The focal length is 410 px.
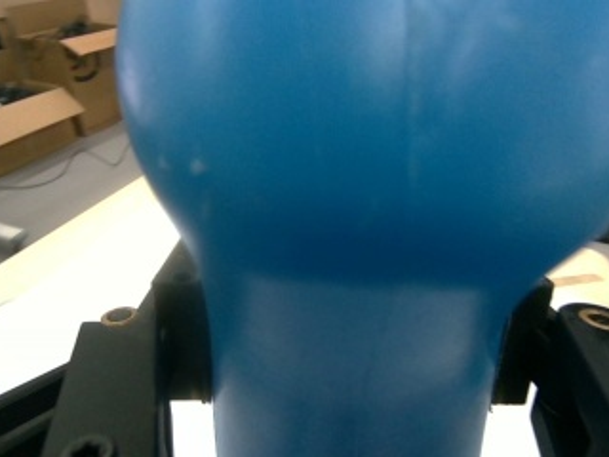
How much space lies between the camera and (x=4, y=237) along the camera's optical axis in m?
1.526

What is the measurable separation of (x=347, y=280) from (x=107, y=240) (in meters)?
0.447

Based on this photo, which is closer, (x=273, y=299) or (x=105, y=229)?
(x=273, y=299)

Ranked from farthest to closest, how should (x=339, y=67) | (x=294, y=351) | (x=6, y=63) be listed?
(x=6, y=63)
(x=294, y=351)
(x=339, y=67)

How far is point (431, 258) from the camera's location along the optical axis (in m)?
0.052

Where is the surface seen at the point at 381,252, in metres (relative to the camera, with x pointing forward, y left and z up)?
(0.052, -0.010, -0.003)

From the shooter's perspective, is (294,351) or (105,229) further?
(105,229)

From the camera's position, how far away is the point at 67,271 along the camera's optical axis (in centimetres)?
40.0

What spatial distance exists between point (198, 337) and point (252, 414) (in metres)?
0.017

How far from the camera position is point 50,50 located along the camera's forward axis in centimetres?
203.8

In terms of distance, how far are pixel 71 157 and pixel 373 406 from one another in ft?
7.848

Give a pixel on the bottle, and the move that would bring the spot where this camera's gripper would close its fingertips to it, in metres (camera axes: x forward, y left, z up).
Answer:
(400, 172), offset (-0.067, -0.005, 0.014)

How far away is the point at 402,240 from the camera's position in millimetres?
51

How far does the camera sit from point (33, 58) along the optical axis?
2092 millimetres

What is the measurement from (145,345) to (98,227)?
47.5 centimetres

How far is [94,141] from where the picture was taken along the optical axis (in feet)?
7.398

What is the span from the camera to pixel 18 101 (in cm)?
186.3

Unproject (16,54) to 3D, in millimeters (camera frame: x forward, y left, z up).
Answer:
(2087, 1505, 909)
